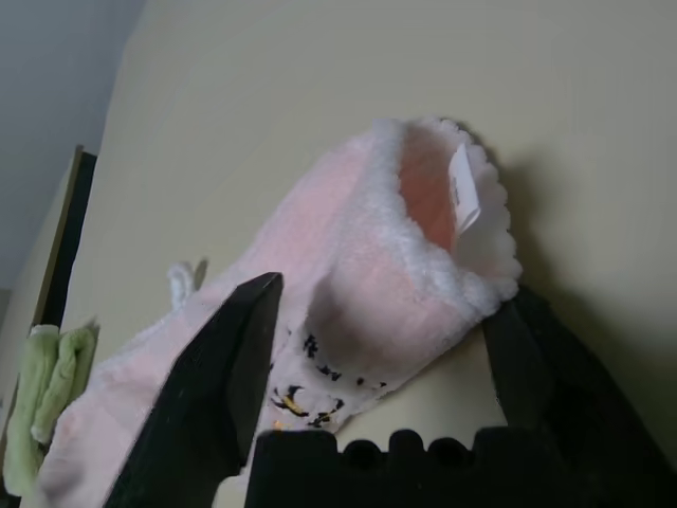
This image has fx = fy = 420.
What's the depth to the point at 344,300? About 12.1 centimetres from the camera.
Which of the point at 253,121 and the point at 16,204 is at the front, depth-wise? The point at 253,121, I think.
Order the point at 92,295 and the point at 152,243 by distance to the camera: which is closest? The point at 152,243 is nearer the lens.
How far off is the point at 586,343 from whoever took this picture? 10.6 centimetres.
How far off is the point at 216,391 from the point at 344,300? It's about 5.4 centimetres.
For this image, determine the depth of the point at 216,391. Roughly 7.5 centimetres from the viewpoint.
